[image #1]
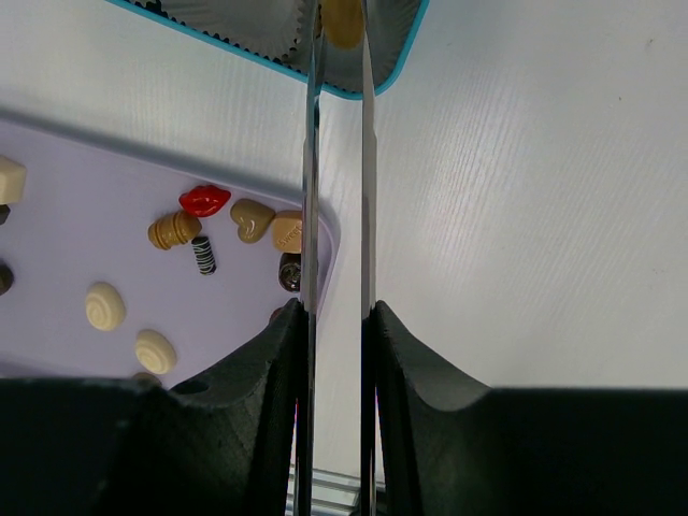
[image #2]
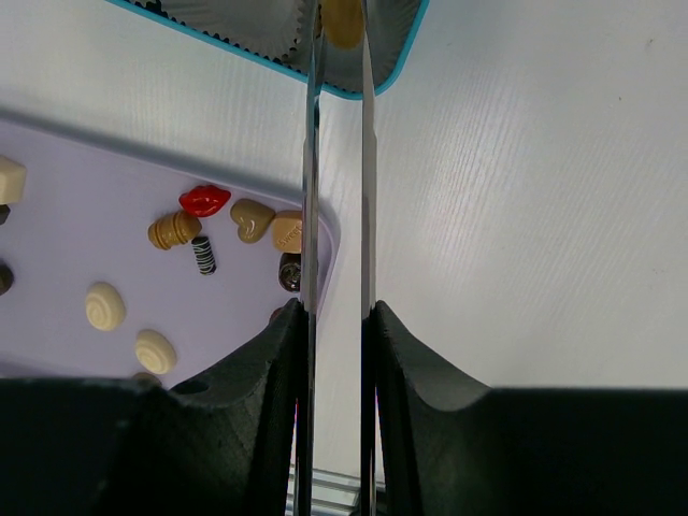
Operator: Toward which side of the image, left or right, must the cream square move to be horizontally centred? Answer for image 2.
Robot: right
